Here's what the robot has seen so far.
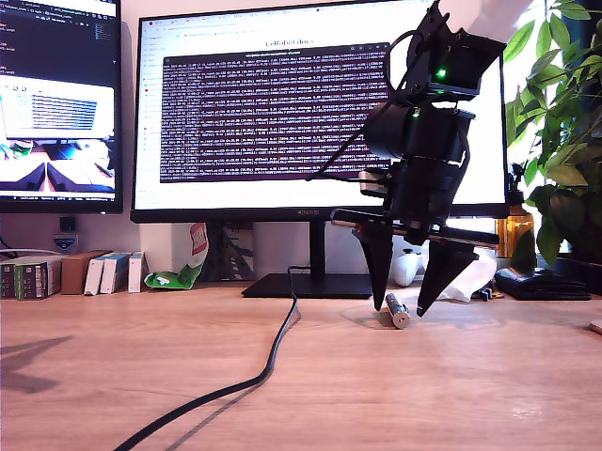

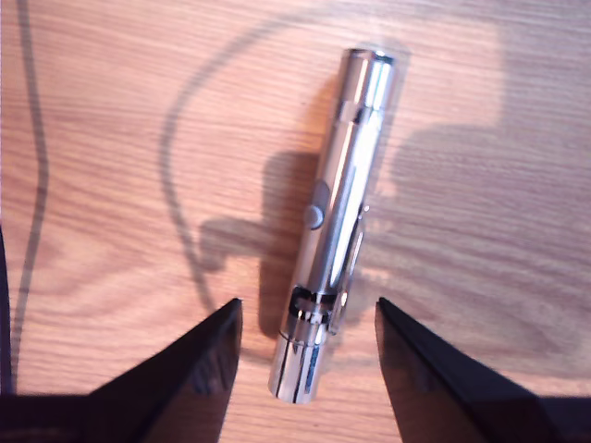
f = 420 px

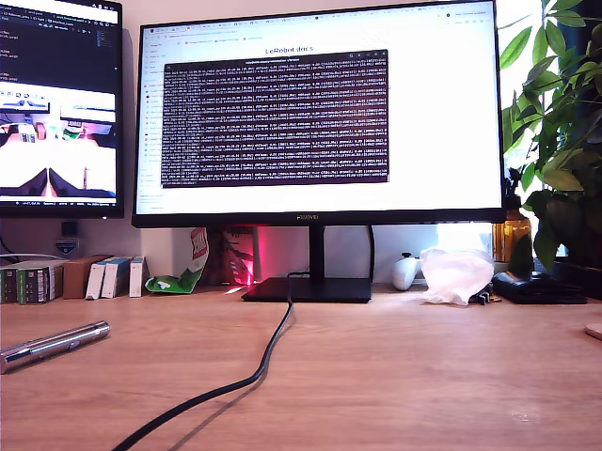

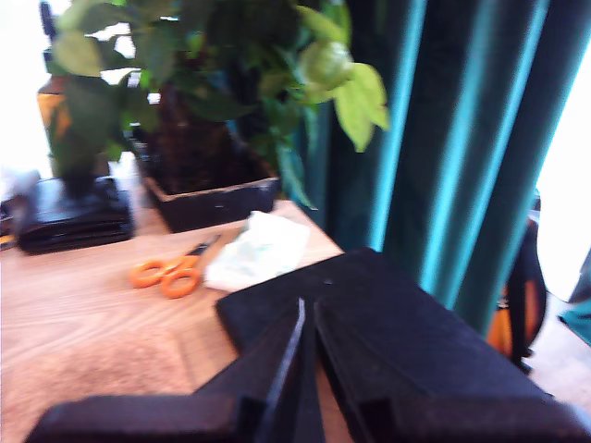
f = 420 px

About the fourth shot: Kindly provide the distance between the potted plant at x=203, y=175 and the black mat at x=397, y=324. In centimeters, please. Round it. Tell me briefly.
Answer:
About 29 centimetres, straight-line.
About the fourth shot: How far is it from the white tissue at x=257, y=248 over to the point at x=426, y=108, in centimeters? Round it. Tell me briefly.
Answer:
Estimated: 42 centimetres.
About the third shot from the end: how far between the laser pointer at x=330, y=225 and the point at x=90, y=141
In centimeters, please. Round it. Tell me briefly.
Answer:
About 9 centimetres apart.
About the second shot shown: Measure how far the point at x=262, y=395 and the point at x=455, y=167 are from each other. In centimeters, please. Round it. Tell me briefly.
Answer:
The distance is about 11 centimetres.
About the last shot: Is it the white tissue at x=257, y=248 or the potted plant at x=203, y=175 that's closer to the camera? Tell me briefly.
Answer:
The white tissue is nearer.
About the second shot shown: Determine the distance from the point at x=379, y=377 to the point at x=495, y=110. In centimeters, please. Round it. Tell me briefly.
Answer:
About 10 centimetres.
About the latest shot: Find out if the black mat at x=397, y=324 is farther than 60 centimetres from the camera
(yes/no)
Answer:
no
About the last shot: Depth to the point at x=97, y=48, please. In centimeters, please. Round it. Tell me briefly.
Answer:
About 34 centimetres from the camera.
